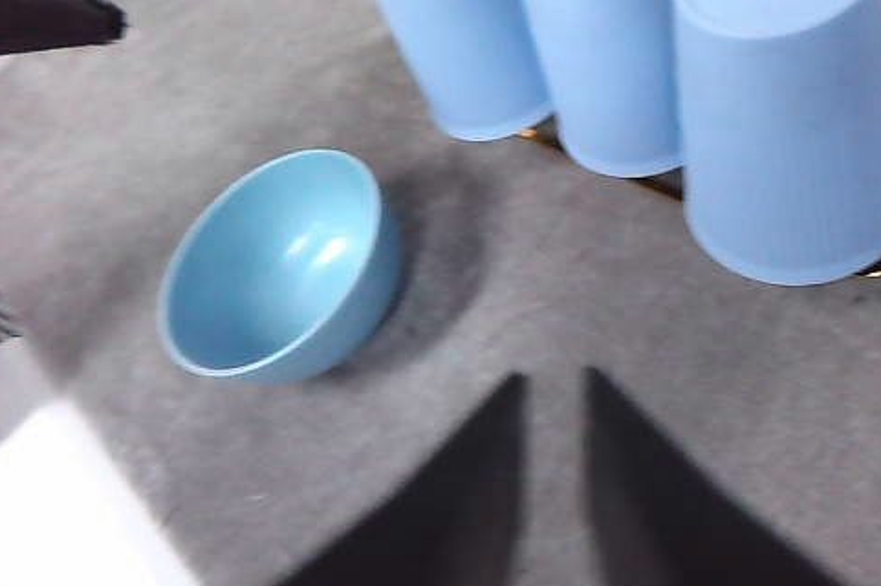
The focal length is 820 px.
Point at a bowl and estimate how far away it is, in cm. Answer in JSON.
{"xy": [282, 264], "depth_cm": 43.8}
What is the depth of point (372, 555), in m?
0.075
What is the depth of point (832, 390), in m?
0.305
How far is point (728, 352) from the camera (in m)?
0.329
